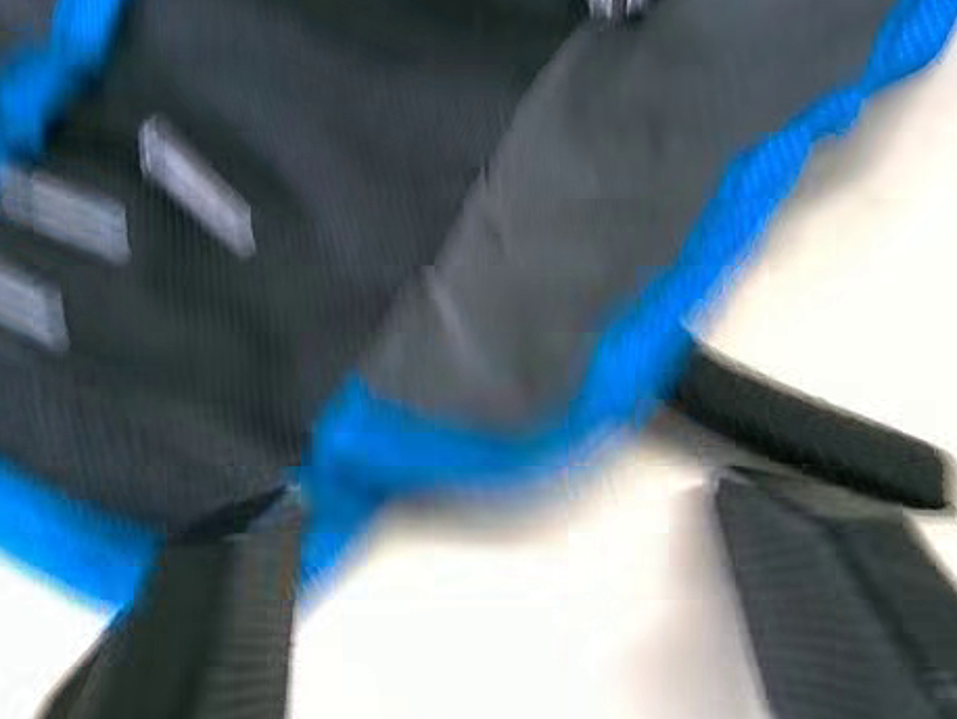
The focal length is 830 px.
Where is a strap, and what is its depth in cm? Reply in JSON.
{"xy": [811, 421], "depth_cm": 10.0}
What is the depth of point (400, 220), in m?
0.123
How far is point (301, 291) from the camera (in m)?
0.120
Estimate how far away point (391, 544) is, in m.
0.110
